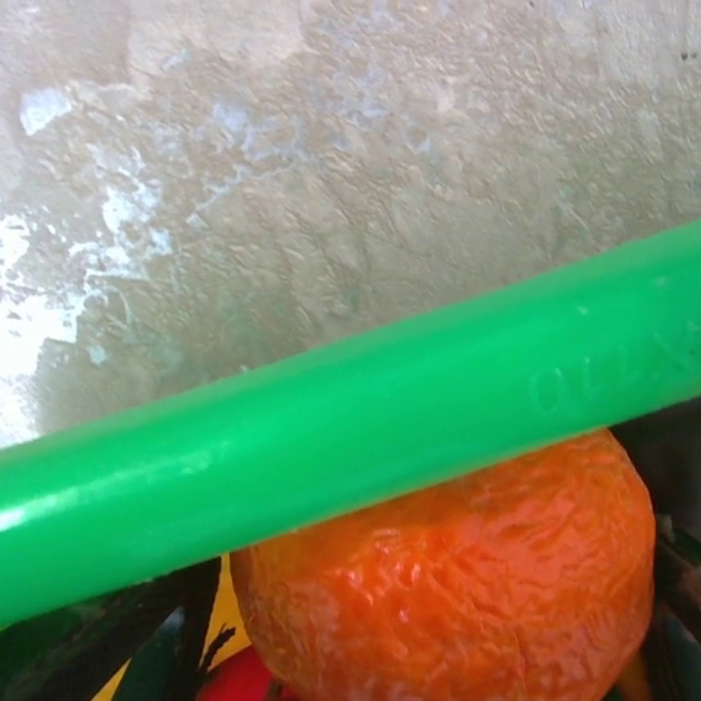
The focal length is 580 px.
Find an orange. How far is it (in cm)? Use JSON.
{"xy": [453, 570], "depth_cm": 6.5}
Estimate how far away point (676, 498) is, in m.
0.094
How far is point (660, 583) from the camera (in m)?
0.078
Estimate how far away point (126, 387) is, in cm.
14.2
